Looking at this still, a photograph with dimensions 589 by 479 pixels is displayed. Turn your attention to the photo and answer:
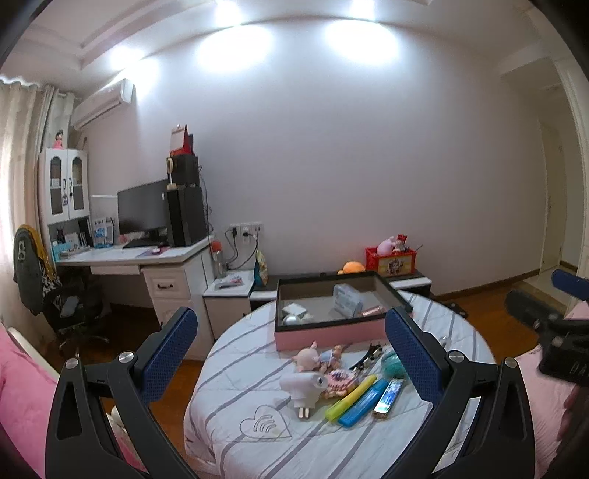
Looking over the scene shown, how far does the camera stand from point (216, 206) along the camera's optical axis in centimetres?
157.6

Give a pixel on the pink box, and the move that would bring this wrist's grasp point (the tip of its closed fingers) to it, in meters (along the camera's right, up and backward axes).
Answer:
(331, 334), offset (0.080, -0.135, -0.265)

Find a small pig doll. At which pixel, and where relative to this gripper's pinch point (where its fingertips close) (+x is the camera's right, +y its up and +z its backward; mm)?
(316, 360), offset (45, -156, -200)

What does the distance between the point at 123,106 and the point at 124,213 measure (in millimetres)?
1048

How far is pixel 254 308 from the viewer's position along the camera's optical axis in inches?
52.45

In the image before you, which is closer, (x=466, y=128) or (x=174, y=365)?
(x=174, y=365)

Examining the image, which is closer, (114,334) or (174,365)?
(174,365)

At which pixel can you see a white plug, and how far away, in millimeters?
[303, 387], 255 millimeters

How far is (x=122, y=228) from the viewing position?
4.797 ft

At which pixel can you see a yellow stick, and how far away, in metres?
[351,398], 0.247 metres

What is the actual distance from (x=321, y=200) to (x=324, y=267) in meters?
0.482

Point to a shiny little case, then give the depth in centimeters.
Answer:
[388, 398], 24.1 centimeters

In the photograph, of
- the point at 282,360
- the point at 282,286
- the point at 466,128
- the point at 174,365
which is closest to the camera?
the point at 174,365

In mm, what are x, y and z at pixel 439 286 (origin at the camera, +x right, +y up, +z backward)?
(1329, -389, -1660)

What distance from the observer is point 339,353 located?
34.6 centimetres

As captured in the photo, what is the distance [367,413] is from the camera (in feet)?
0.760

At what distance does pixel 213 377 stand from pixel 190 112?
177.3cm

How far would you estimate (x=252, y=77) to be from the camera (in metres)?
1.364

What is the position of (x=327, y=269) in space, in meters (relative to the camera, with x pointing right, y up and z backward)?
(0.285, -0.194, -1.647)

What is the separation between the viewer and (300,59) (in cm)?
131.9

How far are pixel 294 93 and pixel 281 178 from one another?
655 mm

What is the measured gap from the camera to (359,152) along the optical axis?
146.6cm
